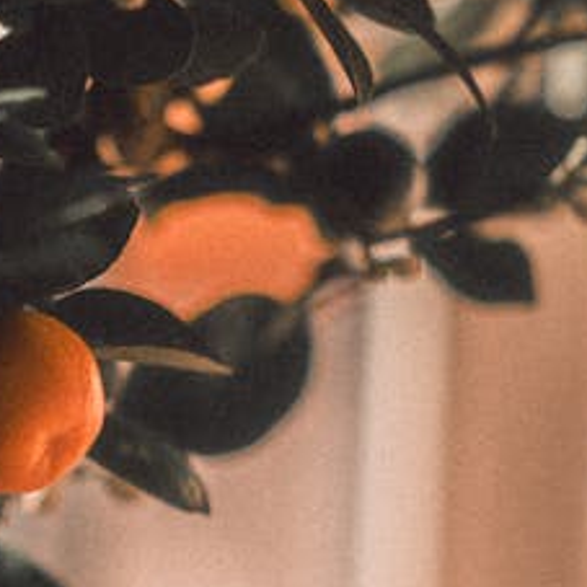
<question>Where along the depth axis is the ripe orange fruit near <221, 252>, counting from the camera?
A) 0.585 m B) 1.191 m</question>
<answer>A</answer>
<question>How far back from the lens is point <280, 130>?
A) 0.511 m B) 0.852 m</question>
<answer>A</answer>
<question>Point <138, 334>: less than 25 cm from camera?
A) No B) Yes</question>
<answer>A</answer>
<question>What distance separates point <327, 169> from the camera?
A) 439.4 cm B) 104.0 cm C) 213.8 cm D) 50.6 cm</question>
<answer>D</answer>
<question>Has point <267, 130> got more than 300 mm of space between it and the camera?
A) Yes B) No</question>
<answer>A</answer>
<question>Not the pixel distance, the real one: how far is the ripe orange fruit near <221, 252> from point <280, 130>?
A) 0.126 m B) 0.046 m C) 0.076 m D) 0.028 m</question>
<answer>C</answer>
